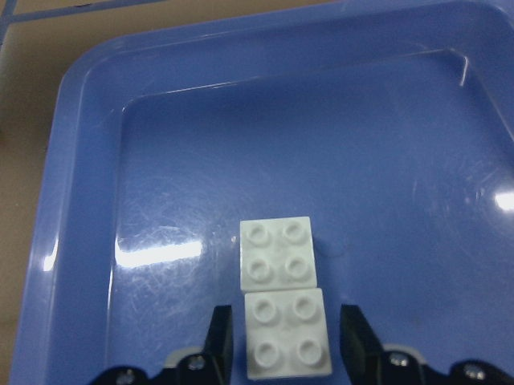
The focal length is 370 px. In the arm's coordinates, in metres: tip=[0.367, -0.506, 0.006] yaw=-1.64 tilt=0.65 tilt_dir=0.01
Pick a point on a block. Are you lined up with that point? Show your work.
Block: pixel (286, 322)
Where the gripper would land, going straight down: (286, 326)
Error right in the image ~ 0.000 m
Error up in the image ~ -0.001 m
Image right, in the arm's axes = (cos(yaw), sin(yaw)) = (cos(-1.64), sin(-1.64)) = (-0.069, -0.998)
Image up, in the arm's axes = (-sin(yaw), cos(yaw)) = (0.998, -0.069)
Move = error right * image right + error up * image up = 0.000 * (-0.069, -0.998) + (-0.001) * (0.998, -0.069) = (-0.001, 0.000) m
Target = tip + move = (0.367, -0.506) + (-0.001, 0.000) = (0.366, -0.506) m
Distance to move = sqrt((-0.001)**2 + 0.000**2) = 0.001 m
Lined up (within 0.02 m)? 0.001 < 0.02, so yes
